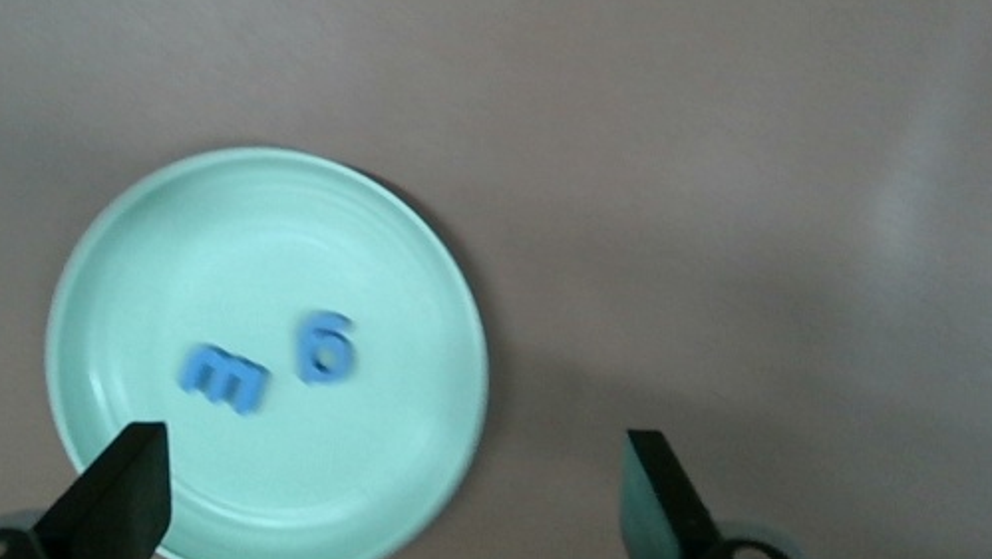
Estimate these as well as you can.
Where does the green plate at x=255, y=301 sit, left or right, with respect to the gripper? Tell me briefly.
The green plate? left.
how far forward along the gripper's axis is the green plate relative to the finger tips
Answer in inches. Roughly is fine. Tell me briefly.
That'd be 8 inches.
